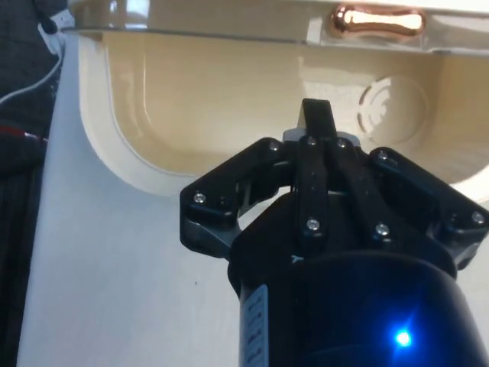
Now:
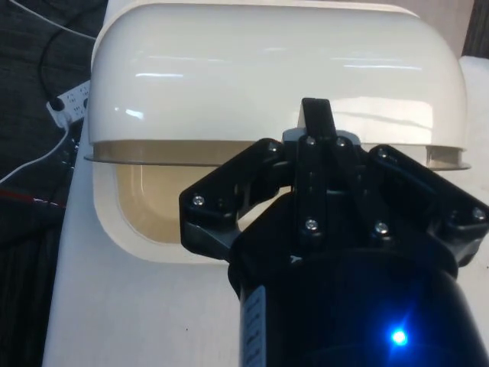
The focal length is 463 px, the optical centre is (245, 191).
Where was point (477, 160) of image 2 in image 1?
out of view
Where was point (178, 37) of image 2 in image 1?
out of view
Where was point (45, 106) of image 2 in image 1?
[36, 28]
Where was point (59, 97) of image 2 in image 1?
[51, 18]
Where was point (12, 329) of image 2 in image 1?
[1, 271]
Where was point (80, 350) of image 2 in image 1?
[67, 300]
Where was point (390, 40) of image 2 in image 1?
out of view
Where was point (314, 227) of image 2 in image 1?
moved
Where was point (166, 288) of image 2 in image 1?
[172, 232]
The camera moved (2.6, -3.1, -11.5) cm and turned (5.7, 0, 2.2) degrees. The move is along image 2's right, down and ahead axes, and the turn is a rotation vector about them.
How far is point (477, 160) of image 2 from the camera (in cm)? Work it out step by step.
Match in image 1: out of view, so can't triangulate
Estimated depth ≈ 61.7 cm
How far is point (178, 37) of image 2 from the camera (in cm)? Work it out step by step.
Match in image 1: out of view, so can't triangulate
Estimated depth ≈ 35.5 cm
